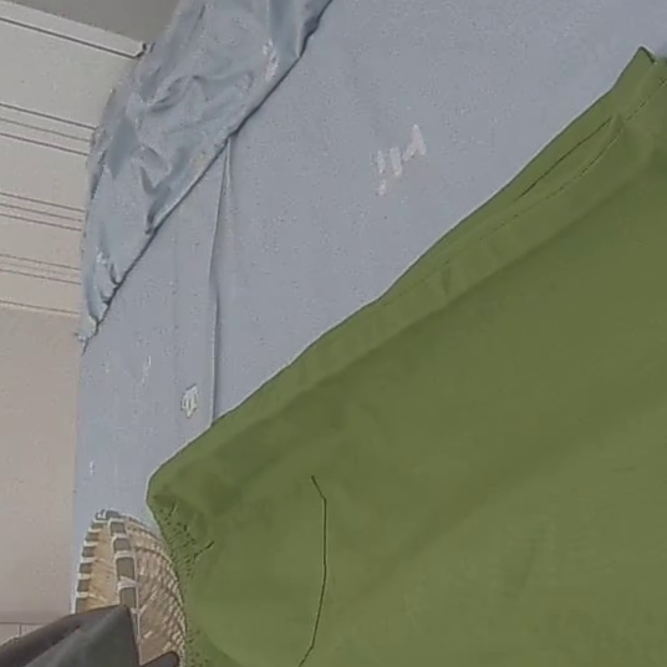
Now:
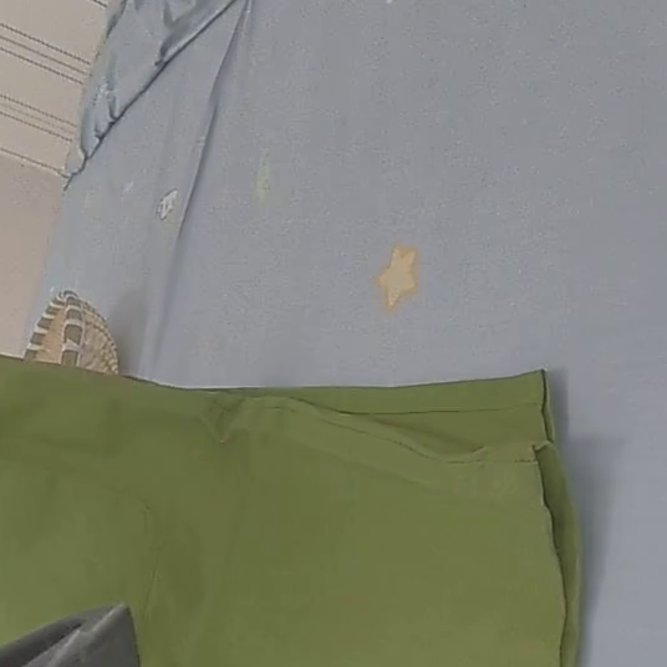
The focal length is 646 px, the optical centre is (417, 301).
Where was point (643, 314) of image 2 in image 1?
out of view
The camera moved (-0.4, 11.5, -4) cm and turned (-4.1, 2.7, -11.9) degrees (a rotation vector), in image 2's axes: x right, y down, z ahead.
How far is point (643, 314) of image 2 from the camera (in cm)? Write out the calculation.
Same point in image 1: out of view, so can't triangulate
Estimated depth ≈ 23.5 cm
